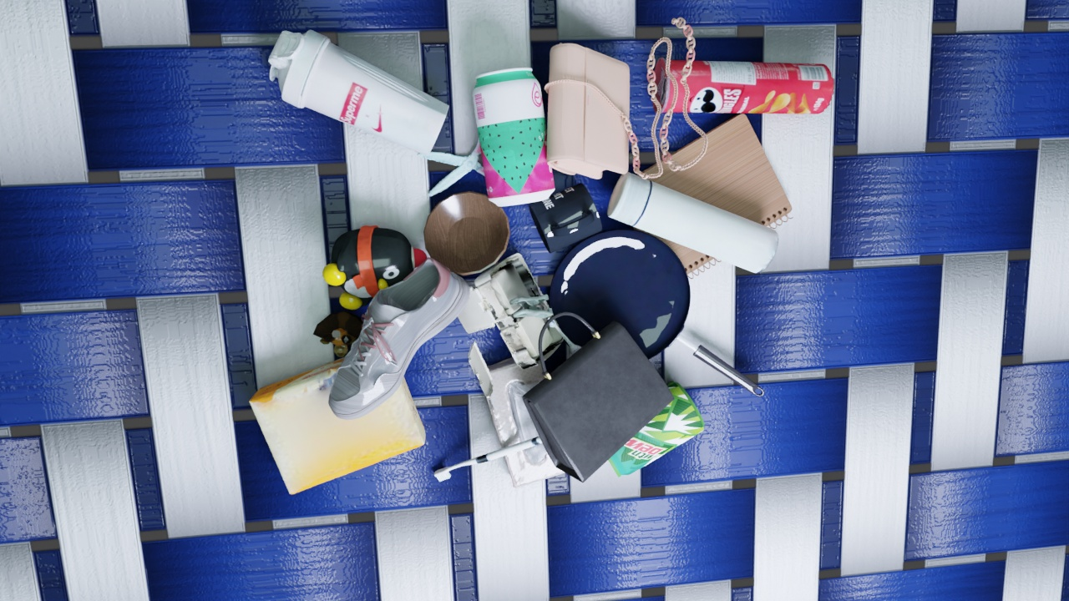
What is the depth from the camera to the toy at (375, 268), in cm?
100.4
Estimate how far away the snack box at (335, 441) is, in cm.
104.3
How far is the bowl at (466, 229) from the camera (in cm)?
103.5
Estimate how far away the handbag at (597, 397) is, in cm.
101.9
